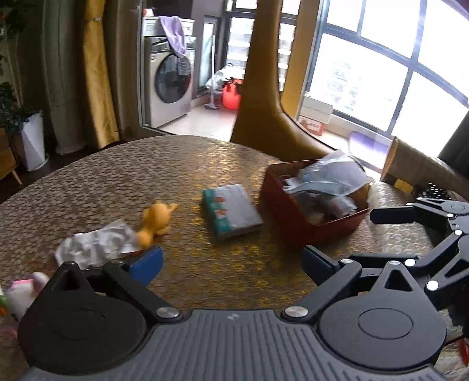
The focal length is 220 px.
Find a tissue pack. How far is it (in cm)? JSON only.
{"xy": [232, 211], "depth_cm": 40.4}
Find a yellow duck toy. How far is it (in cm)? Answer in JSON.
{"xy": [155, 221], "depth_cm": 36.0}
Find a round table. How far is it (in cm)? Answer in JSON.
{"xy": [147, 167], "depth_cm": 51.8}
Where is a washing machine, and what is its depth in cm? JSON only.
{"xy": [167, 78], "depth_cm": 162.7}
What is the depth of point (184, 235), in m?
0.377
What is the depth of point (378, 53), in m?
1.595
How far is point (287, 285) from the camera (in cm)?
32.4
